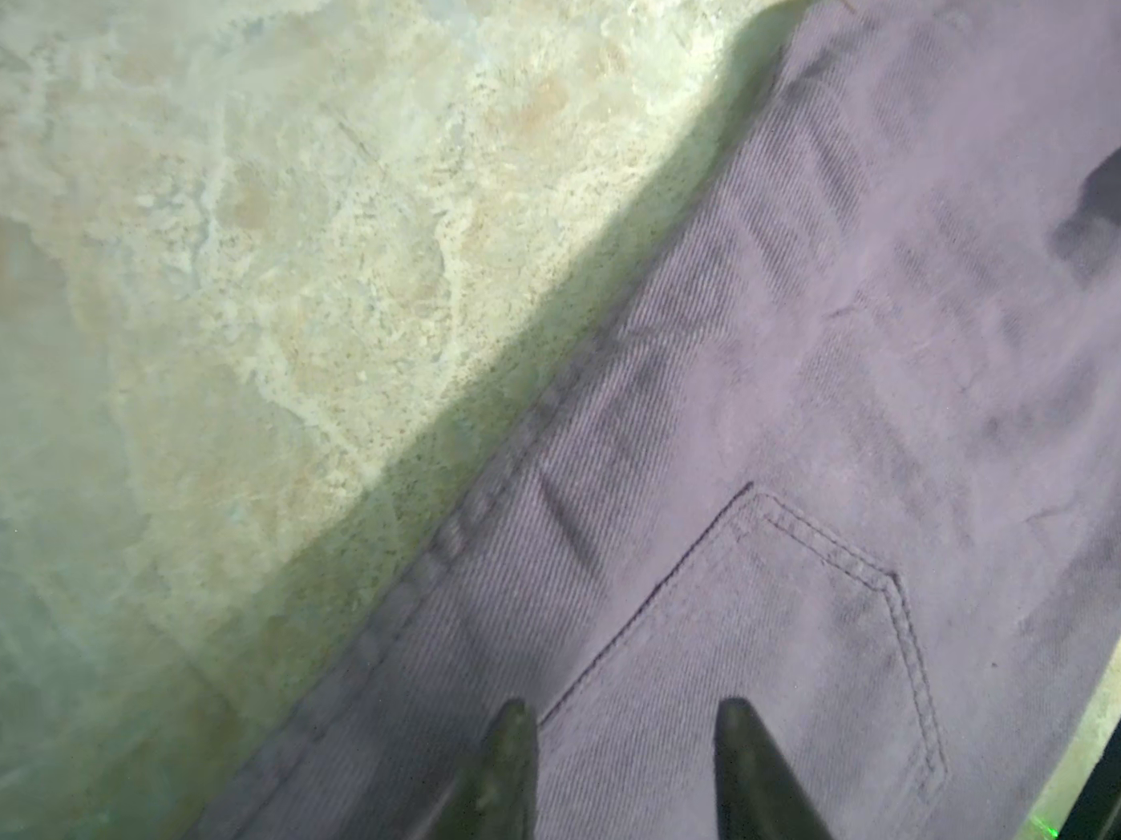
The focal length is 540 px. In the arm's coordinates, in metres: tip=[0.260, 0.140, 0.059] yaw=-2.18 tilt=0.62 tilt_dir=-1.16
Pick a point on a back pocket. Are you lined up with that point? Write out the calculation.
Back pocket: pixel (775, 620)
Going straight down, the gripper lands at: (565, 629)
Error right in the picture ≈ 0.068 m
Error up in the picture ≈ -0.007 m
Picture right, in the arm's axes = (cos(yaw), sin(yaw)) = (cos(-2.18), sin(-2.18)) = (-0.572, -0.820)
Picture up, in the arm's axes = (-sin(yaw), cos(yaw)) = (0.820, -0.572)
Move = error right * picture right + error up * picture up = 0.068 * (-0.572, -0.820) + (-0.007) * (0.820, -0.572) = (-0.045, -0.052) m
New position = tip + move = (0.260, 0.140) + (-0.045, -0.052) = (0.215, 0.088) m
Distance to move = sqrt((-0.045)^2 + (-0.052)^2) = 0.069 m
Lined up (within 0.02 m)? 0.069 >= 0.02, so no
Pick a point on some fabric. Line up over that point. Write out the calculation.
Fabric: pixel (829, 497)
Going straight down, the gripper lands at: (565, 629)
Error right in the picture ≈ 0.090 m
Error up in the picture ≈ 0.027 m
Picture right, in the arm's axes = (cos(yaw), sin(yaw)) = (cos(-2.18), sin(-2.18)) = (-0.572, -0.820)
Picture up, in the arm's axes = (-sin(yaw), cos(yaw)) = (0.820, -0.572)
Move = error right * picture right + error up * picture up = 0.090 * (-0.572, -0.820) + 0.027 * (0.820, -0.572) = (-0.029, -0.089) m
New position = tip + move = (0.260, 0.140) + (-0.029, -0.089) = (0.231, 0.051) m
Distance to move = sqrt((-0.029)^2 + (-0.089)^2) = 0.094 m
Lined up to begin with (within 0.02 m)? 0.094 >= 0.02, so no
